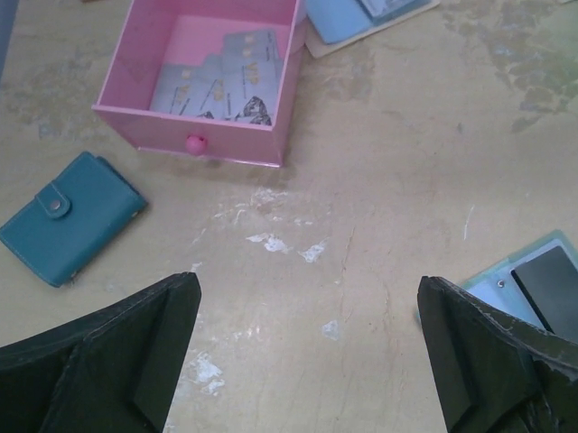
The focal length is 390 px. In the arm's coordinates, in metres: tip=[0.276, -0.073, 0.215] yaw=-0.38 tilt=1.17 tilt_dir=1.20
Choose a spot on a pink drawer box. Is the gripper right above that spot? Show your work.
Pink drawer box: at (174, 29)
Where the gripper would land: (320, 322)
Offset right in the image ≈ -0.163 m
Offset up in the image ≈ 0.304 m
Image right, in the arm's axes = (cos(yaw), sin(yaw)) = (cos(-0.38), sin(-0.38)) = (0.929, -0.371)
Image up, in the arm's axes = (-sin(yaw), cos(yaw)) = (0.371, 0.929)
Move = offset right × image right + offset up × image up = -0.163 × (0.929, -0.371) + 0.304 × (0.371, 0.929) = (-0.039, 0.343) m
Goal = tip + move = (0.276, -0.073) + (-0.039, 0.343) = (0.237, 0.270) m
Length of the move = √((-0.039)² + 0.343²) = 0.345 m
Lined up (within 0.02 m)? 0.345 ≥ 0.02, so no
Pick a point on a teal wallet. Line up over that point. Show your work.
Teal wallet: at (87, 205)
Where the gripper would land: (320, 322)
Offset right in the image ≈ -0.209 m
Offset up in the image ≈ 0.096 m
Image right, in the arm's axes = (cos(yaw), sin(yaw)) = (cos(-0.38), sin(-0.38)) = (0.929, -0.371)
Image up, in the arm's axes = (-sin(yaw), cos(yaw)) = (0.371, 0.929)
Move = offset right × image right + offset up × image up = -0.209 × (0.929, -0.371) + 0.096 × (0.371, 0.929) = (-0.159, 0.167) m
Goal = tip + move = (0.276, -0.073) + (-0.159, 0.167) = (0.117, 0.094) m
Length of the move = √((-0.159)² + 0.167²) = 0.231 m
Lined up already (within 0.02 m)? 0.231 ≥ 0.02, so no
